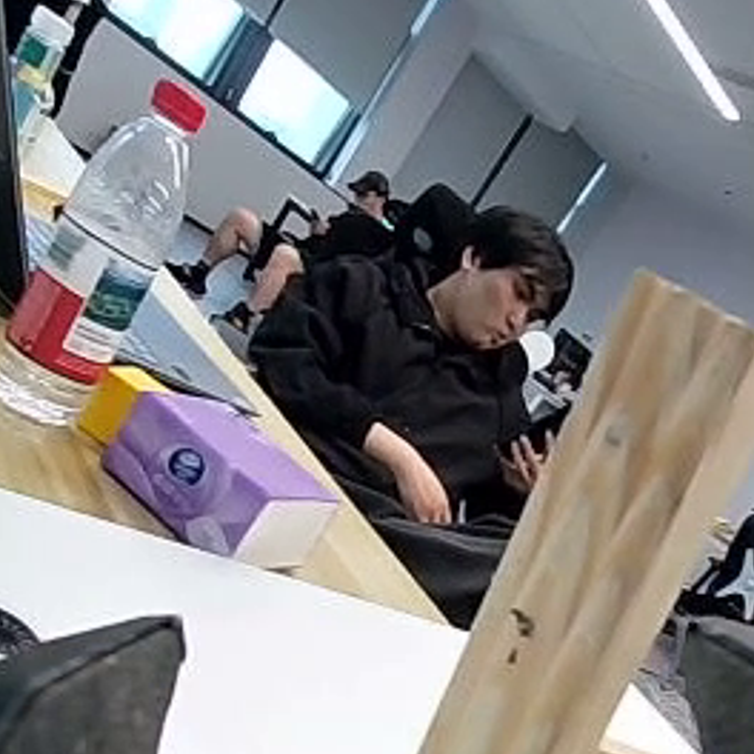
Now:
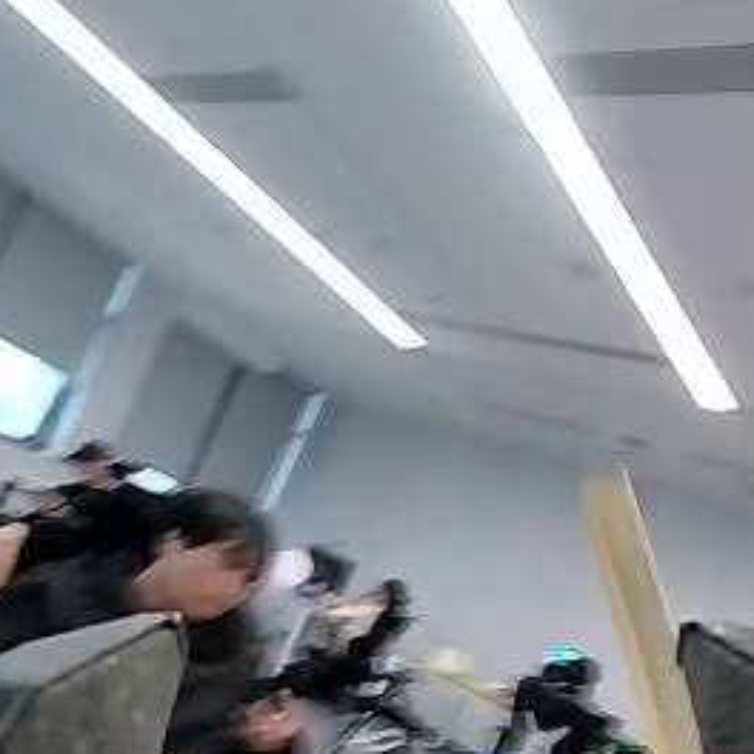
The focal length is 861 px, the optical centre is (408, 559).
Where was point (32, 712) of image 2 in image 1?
on the gripper
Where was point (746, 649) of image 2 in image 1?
on the gripper
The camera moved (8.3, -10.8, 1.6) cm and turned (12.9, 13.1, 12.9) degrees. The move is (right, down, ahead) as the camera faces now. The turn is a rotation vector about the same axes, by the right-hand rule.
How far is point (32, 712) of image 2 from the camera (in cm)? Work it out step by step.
Same point in image 1: it moves with the camera, so can't triangulate
Estimated depth ~ 6.5 cm
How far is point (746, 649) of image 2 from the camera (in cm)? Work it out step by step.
Same point in image 1: it moves with the camera, so can't triangulate
Estimated depth ~ 8.0 cm
